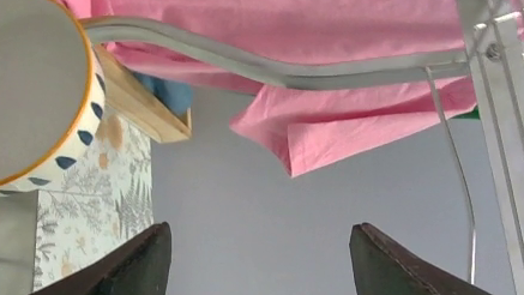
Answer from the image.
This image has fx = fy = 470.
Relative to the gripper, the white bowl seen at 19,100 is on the left.
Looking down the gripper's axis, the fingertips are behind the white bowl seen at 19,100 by 0.095 metres.
